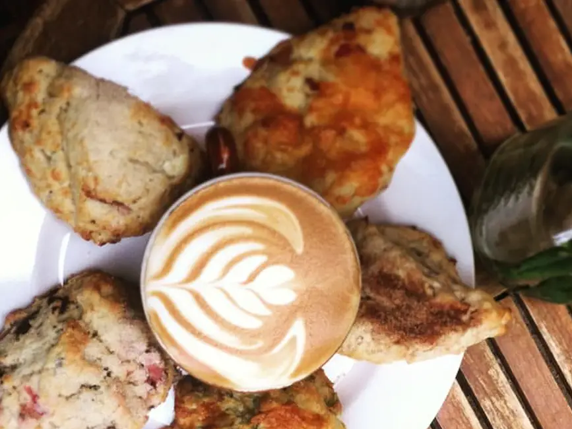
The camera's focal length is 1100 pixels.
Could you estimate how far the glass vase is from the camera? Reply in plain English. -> Approximately 46.7 cm.
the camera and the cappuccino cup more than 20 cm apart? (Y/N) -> Y
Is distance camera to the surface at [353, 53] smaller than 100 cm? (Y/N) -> Y
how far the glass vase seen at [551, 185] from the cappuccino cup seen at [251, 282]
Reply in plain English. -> Close to 13.5 cm.
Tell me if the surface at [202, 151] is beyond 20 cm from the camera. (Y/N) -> Y
